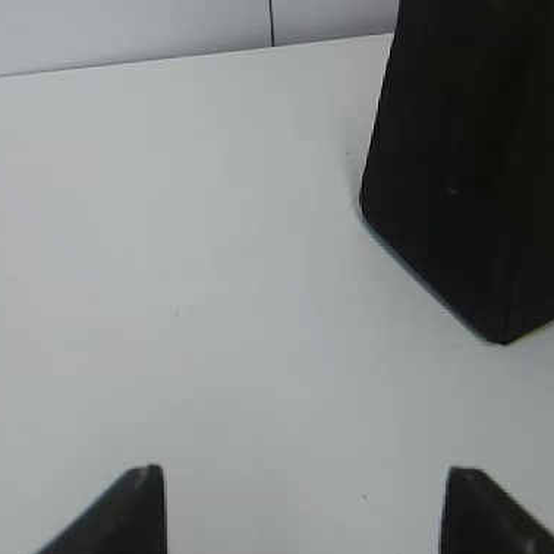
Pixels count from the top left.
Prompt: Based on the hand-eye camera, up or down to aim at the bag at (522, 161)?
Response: Up.

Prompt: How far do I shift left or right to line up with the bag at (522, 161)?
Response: Right 0.107 meters.

